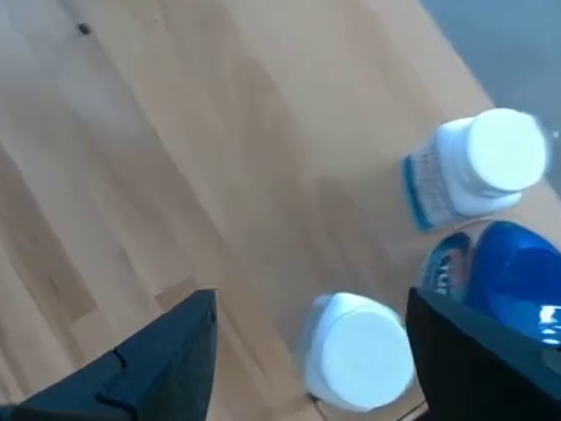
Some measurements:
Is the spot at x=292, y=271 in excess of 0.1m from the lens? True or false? true
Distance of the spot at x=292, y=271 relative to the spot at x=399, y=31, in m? roughly 0.174m
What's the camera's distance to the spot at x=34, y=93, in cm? roughly 43.8cm
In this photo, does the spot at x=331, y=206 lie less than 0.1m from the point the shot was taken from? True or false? false
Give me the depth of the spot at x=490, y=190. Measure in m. roughly 0.213m
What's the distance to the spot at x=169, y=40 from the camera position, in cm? roughly 29.8cm
